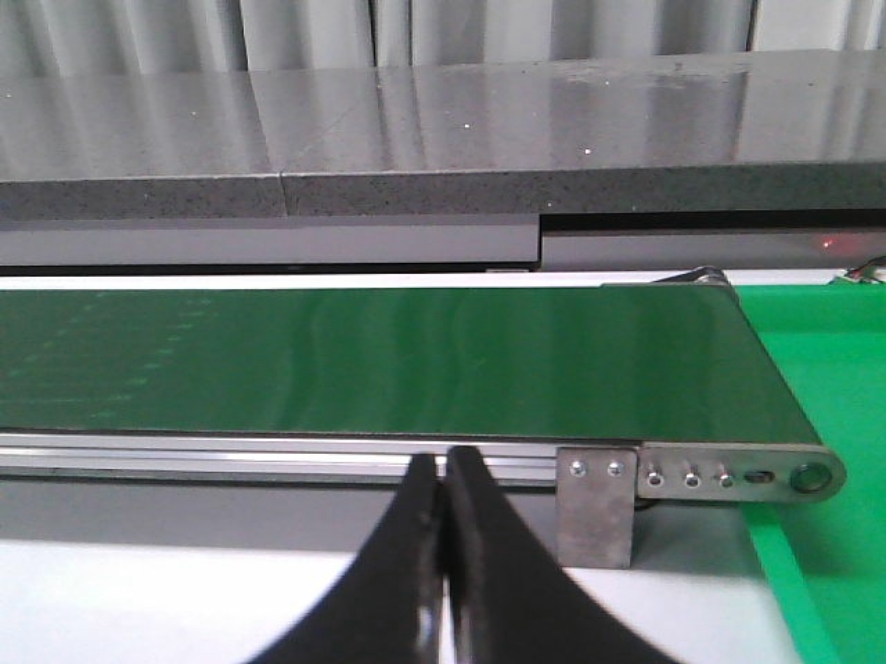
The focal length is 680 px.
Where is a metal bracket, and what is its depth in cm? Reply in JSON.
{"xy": [595, 476], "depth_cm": 29.3}
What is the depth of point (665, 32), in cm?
108.4
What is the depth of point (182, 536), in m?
0.351
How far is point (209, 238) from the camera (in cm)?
63.3
